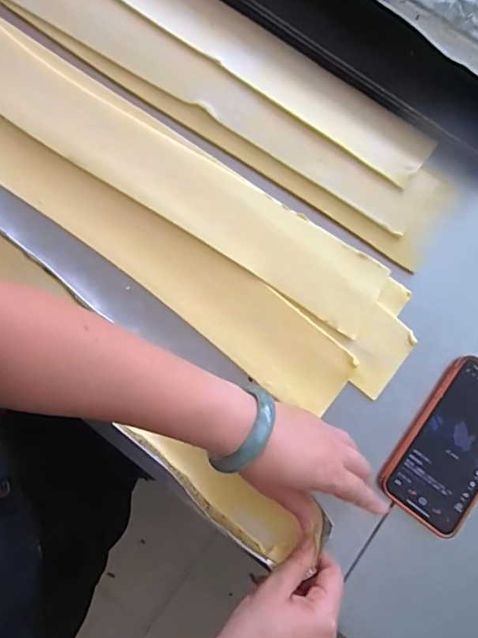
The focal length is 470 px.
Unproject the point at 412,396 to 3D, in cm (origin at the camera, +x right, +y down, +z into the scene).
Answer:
(17.6, 7.7, 47.5)

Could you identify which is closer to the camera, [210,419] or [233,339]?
[210,419]

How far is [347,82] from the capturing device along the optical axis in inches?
19.55

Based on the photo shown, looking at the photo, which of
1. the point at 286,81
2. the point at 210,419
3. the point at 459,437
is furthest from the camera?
the point at 286,81

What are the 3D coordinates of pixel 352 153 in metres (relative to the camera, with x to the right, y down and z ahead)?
(0.123, -0.179, 0.490)

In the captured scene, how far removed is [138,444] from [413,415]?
0.881ft

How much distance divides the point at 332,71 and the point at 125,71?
0.769 ft

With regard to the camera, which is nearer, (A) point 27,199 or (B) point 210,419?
(B) point 210,419

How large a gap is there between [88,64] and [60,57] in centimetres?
3.2

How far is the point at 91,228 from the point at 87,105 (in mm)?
137

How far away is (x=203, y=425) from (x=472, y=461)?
11.03 inches

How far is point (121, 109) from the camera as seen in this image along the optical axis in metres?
0.496

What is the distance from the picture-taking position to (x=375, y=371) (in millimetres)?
467

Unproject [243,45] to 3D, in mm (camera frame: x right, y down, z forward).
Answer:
(5, -311, 509)

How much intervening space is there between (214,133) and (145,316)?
0.214 metres

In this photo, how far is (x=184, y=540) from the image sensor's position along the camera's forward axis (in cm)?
125.7

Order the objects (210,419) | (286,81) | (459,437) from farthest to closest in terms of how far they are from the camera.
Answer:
(286,81) → (459,437) → (210,419)

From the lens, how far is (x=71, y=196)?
1.630ft

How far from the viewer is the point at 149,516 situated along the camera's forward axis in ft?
4.179

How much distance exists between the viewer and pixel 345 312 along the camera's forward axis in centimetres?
47.2

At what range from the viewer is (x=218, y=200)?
49.1 centimetres

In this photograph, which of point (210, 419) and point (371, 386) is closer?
point (210, 419)

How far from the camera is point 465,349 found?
0.478 m
